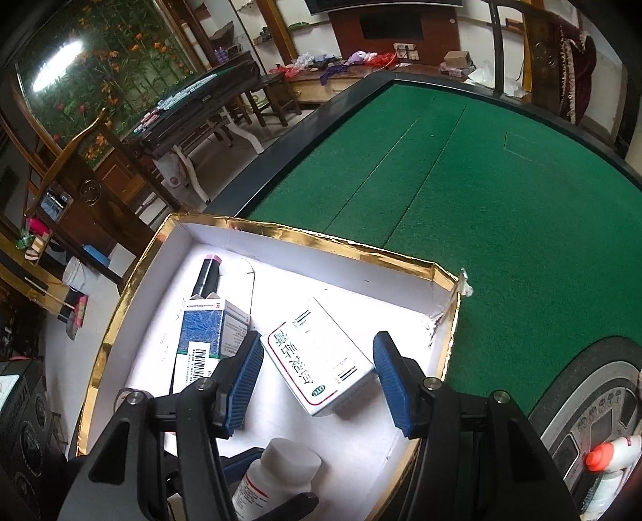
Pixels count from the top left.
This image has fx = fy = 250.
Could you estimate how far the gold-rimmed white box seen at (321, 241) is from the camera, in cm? 13.7 cm
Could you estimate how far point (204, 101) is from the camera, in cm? 104.5 cm
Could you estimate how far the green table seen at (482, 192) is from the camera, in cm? 17.0 cm
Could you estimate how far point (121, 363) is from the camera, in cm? 16.3 cm
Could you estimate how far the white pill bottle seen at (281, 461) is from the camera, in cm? 9.2 cm
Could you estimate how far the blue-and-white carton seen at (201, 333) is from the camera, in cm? 13.2 cm
